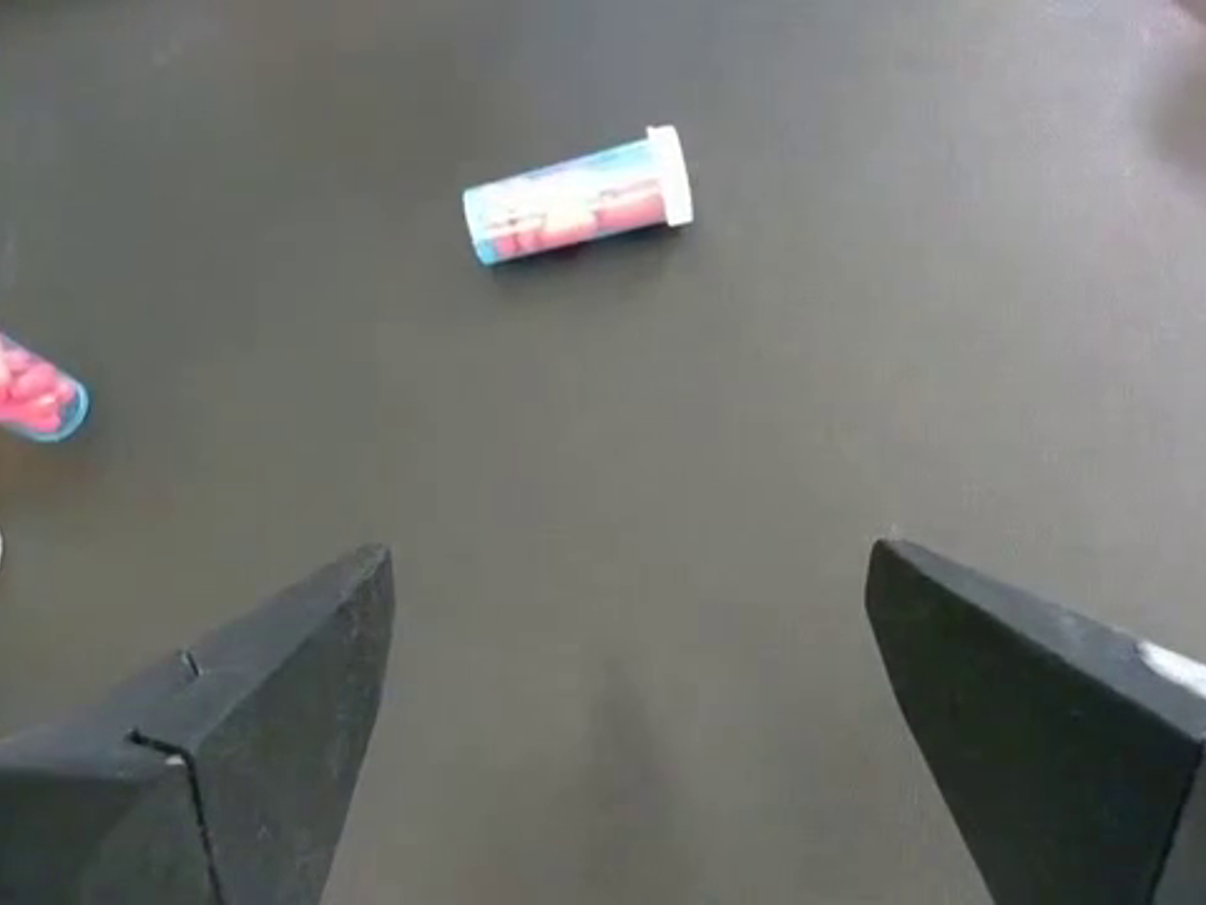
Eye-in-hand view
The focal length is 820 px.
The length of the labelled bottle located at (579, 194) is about 6.3 centimetres.
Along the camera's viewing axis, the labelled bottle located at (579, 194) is 23.0 centimetres out.
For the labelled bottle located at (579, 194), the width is 2.3 centimetres.
